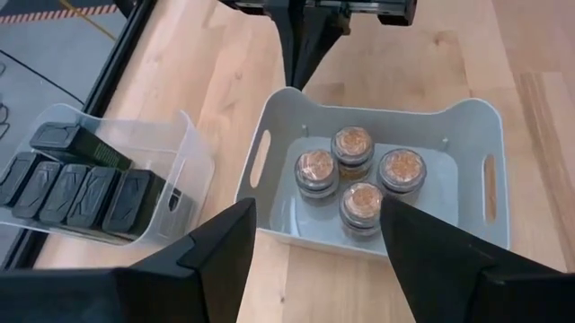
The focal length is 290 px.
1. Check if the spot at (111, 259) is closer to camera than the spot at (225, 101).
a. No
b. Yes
b
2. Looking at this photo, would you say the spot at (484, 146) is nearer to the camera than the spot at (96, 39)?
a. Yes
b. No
a
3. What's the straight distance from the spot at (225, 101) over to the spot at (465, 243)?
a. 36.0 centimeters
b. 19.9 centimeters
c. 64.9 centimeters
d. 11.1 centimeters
a
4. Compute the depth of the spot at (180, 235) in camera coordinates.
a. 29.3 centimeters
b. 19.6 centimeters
a
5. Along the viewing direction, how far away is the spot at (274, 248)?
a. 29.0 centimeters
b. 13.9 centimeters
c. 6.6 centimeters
a
